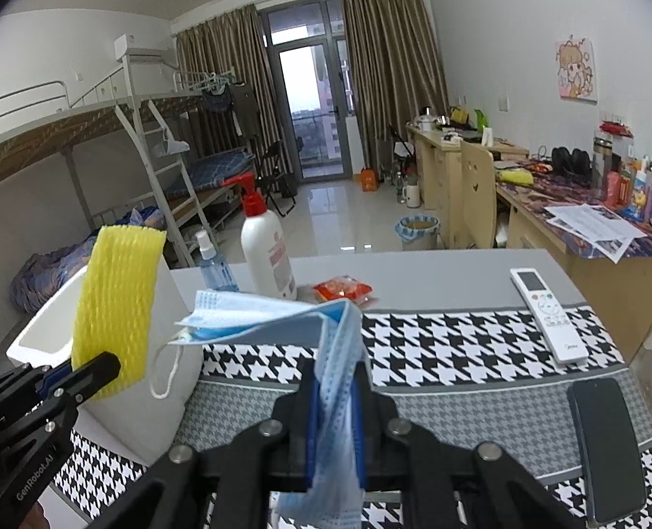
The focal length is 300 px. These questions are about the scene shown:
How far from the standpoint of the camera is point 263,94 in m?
3.266

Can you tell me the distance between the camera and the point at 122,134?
2393mm

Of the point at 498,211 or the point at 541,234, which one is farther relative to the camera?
the point at 498,211

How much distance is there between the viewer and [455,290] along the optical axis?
397mm

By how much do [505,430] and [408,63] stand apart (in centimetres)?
379.1

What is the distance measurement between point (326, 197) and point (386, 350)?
3.118 metres

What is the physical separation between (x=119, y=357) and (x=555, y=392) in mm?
386

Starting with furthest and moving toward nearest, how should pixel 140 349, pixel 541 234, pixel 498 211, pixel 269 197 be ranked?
pixel 269 197 > pixel 498 211 > pixel 541 234 > pixel 140 349

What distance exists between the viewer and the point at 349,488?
0.281 feet

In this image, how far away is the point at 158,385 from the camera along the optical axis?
0.810 feet

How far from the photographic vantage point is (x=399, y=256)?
500 millimetres

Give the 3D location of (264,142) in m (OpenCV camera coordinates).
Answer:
(-0.801, -1.590, 3.579)

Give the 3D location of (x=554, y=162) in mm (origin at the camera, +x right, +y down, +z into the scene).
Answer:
(907, -443, 883)

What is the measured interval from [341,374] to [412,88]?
3.781m

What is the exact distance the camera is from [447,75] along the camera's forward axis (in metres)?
2.687

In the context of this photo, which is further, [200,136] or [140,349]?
[200,136]

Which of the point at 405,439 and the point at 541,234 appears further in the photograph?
the point at 541,234

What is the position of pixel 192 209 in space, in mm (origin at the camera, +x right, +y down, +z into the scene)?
(-1044, -452, 2144)

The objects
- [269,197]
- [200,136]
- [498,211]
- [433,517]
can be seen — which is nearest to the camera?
[433,517]

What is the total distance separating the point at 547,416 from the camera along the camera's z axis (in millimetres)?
202

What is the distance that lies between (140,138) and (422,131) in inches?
84.63

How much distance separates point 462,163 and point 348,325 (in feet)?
4.021

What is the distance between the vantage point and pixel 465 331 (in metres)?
0.327
